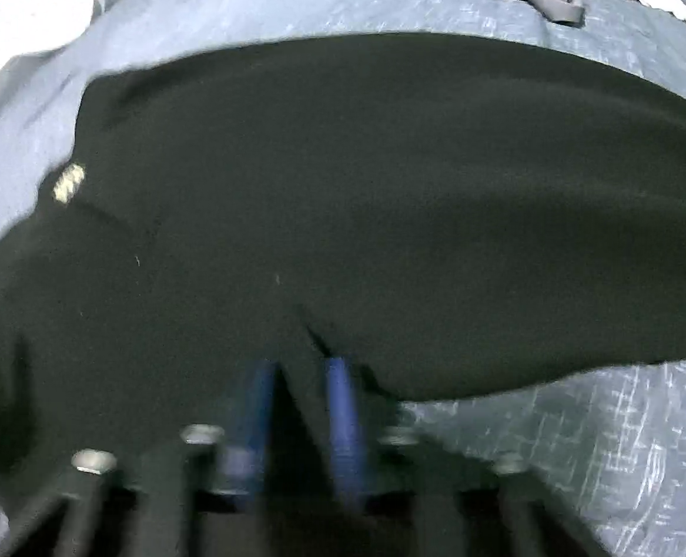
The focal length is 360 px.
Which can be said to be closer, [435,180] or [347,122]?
[435,180]

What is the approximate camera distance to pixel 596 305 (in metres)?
0.12

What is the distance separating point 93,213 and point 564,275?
0.26 meters

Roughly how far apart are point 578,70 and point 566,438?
207 mm

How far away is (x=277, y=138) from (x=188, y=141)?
0.208 feet

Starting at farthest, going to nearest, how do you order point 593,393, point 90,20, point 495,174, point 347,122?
point 90,20
point 347,122
point 495,174
point 593,393

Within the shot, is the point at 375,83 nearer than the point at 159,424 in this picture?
No

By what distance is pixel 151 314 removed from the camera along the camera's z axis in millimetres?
156

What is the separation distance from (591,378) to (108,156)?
1.030 ft

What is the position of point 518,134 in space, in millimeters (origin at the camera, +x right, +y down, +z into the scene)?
(90, -71, 156)

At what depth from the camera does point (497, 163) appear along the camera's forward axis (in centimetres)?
15.1

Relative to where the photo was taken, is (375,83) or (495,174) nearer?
(495,174)

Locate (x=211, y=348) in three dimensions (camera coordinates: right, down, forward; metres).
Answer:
(-0.055, 0.030, 0.145)

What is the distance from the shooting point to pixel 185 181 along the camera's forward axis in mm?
186

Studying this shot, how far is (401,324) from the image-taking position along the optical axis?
0.14m

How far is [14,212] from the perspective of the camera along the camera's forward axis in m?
0.26

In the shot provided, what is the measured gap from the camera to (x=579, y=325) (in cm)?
11.8

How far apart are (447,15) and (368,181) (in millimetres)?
217

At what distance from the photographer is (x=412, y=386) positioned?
5.09 inches

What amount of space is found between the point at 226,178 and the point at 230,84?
90 millimetres

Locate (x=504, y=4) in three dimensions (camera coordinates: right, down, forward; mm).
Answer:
(163, -255, 243)

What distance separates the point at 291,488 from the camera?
11.3 centimetres

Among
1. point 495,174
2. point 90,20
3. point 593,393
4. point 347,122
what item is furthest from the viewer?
point 90,20
